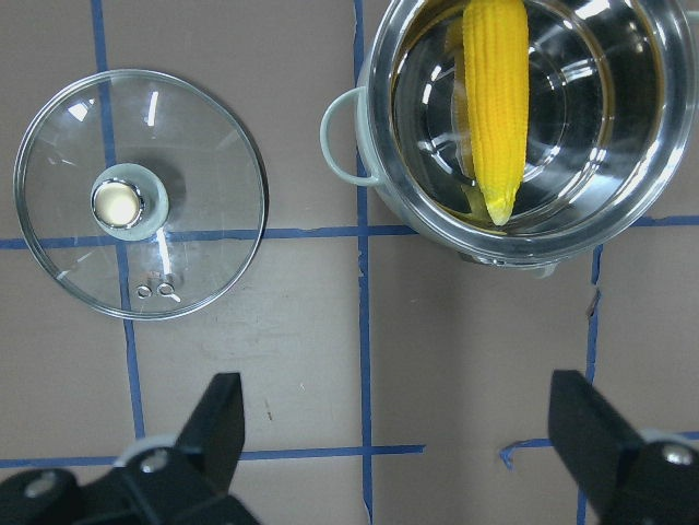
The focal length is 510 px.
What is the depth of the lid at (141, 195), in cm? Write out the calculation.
True size ≈ 23.9 cm
Edges: (31, 122), (247, 266)
Size in the image = √((247 − 31)² + (266 − 122)²) = 260 px
Depth = focal length × true size ÷ size in the image = 510 × 23.9 ÷ 260 = 46.9 cm
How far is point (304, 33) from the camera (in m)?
0.47
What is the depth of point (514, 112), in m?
0.40
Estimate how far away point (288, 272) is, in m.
0.51
